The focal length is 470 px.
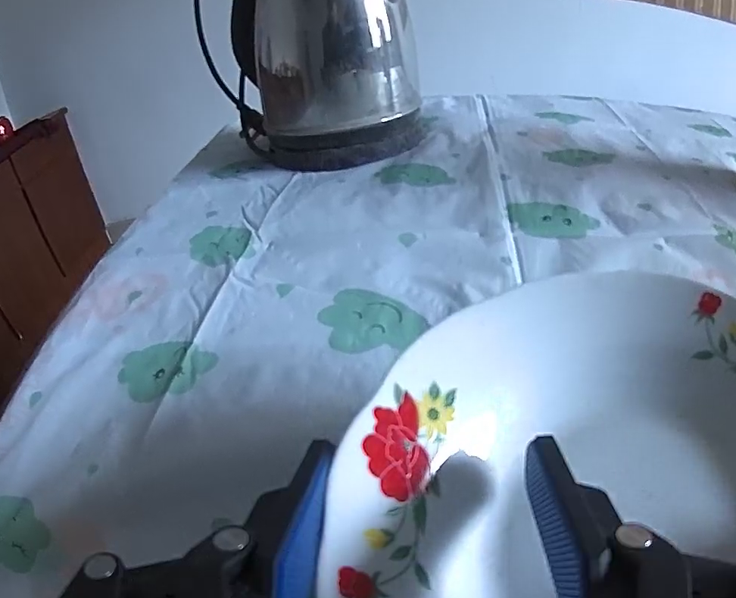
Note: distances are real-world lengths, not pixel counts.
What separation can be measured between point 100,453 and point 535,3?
1.71 meters

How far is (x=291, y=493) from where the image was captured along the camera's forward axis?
0.308ft

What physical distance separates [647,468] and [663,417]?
20 millimetres

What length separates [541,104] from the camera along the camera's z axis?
0.52m

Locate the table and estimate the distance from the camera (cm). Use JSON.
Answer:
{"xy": [372, 239], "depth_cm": 30.5}

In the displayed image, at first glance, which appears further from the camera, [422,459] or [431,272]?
[431,272]

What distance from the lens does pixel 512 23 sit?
1364 mm

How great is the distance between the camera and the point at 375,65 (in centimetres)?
38.1

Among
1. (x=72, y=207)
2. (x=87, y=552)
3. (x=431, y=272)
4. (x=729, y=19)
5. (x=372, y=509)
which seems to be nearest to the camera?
(x=372, y=509)

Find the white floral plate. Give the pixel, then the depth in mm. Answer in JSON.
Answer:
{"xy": [637, 458], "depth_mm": 123}

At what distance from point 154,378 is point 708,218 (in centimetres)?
39.8

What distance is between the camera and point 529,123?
458 millimetres

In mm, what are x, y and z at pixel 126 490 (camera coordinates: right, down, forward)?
(-113, 83, 177)

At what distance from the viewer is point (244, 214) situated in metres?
0.36

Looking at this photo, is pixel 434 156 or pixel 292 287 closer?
pixel 292 287

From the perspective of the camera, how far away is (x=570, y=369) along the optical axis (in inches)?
5.44

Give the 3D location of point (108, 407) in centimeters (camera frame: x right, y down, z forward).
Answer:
(-14.4, 5.5, 22.0)

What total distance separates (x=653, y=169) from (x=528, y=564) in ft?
1.25

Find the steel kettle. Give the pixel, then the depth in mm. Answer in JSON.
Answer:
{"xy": [334, 49], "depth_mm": 368}

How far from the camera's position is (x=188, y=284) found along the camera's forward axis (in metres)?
0.30
